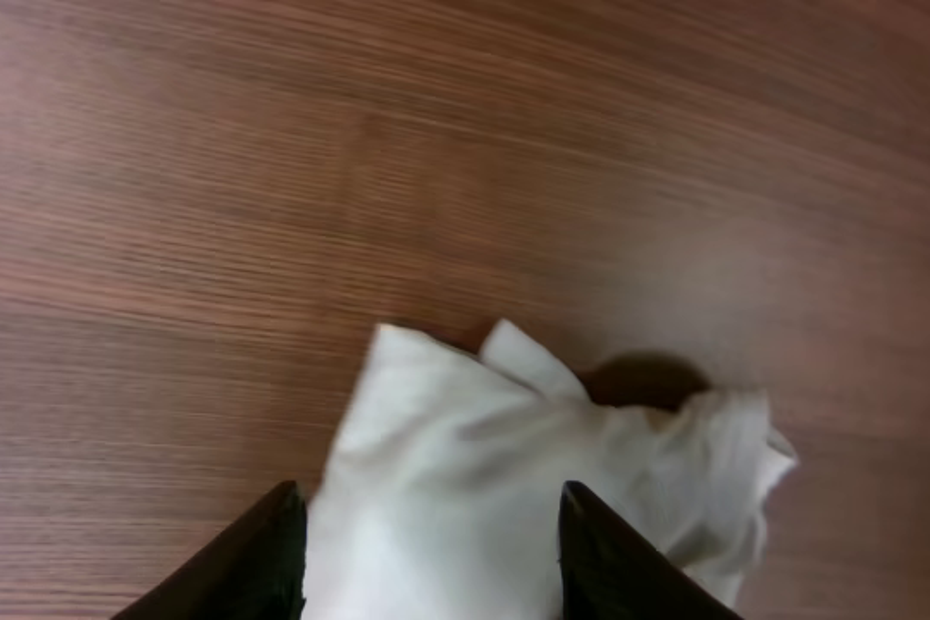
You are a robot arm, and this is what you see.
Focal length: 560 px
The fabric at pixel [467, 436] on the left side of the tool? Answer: Nope.
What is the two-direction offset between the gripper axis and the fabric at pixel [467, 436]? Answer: Right: 15 mm; down: 90 mm.
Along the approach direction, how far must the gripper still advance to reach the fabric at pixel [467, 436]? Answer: Approx. 132 mm.
